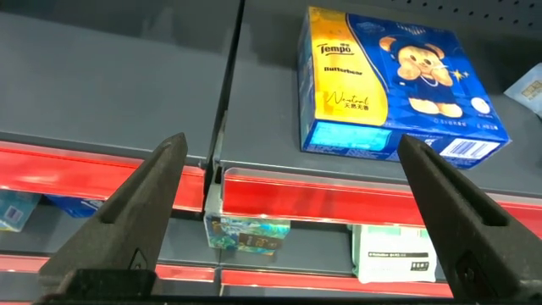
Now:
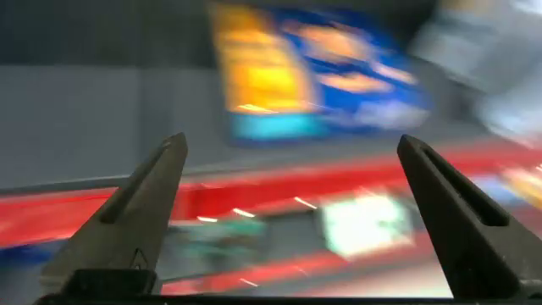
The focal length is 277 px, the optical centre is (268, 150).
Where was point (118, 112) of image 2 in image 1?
[181, 91]
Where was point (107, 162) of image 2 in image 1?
[164, 137]
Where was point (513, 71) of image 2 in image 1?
out of view
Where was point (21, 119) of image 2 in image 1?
[94, 82]
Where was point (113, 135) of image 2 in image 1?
[173, 113]
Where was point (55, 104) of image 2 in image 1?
[125, 73]
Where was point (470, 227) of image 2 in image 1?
on the gripper
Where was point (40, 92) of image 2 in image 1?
[113, 60]
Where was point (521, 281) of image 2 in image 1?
on the gripper
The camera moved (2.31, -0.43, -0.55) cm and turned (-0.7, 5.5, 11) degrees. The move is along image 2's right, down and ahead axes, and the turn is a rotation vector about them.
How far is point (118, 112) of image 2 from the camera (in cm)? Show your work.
Same point in image 1: (181, 91)
Lens distortion: small
Without the rotation = (181, 91) rotated by (0.7, -5.5, -11) degrees = (140, 106)
Disparity in x = 140 - 118 = 22 px
Pixels from centre = 140 - 268 = -128 px
Depth = (focal length · move right - pixels from centre · move ahead) / disparity = (277 · 2.31 - (-128) · (-0.55)) / 22 = (639.87 - 70.4) / 22 = 569.47 / 22 = 25.9 cm
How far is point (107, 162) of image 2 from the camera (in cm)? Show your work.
Same point in image 1: (164, 137)
Lens distortion: small
Without the rotation = (164, 137) rotated by (0.7, -5.5, -11) degrees = (132, 157)
Disparity in x = 132 - 107 = 25 px
Pixels from centre = 132 - 268 = -136 px
Depth = (focal length · move right - pixels from centre · move ahead) / disparity = (277 · 2.31 - (-136) · (-0.55)) / 25 = (639.87 - 74.8) / 25 = 565.07 / 25 = 22.6 cm
